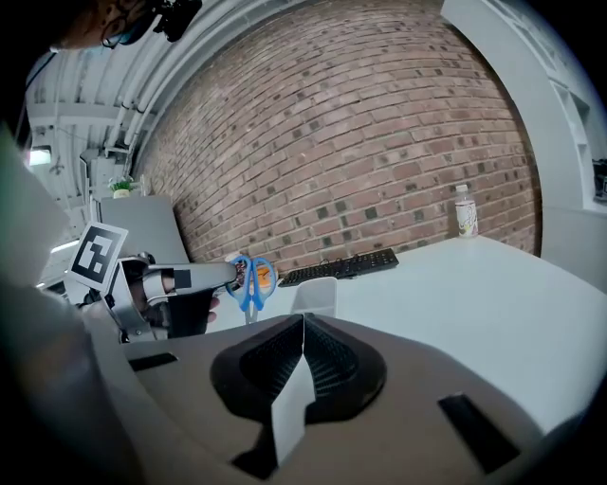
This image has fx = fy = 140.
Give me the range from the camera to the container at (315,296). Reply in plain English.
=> Close to 30.0 cm.
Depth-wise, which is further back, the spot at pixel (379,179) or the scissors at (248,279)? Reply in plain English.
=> The spot at pixel (379,179) is the more distant one.
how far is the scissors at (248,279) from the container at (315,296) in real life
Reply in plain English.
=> 16.8 cm
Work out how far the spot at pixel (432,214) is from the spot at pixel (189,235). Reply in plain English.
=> Straight line: 137.8 cm.
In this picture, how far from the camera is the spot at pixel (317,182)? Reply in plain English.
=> The camera is 53.1 cm from the spot at pixel (317,182).
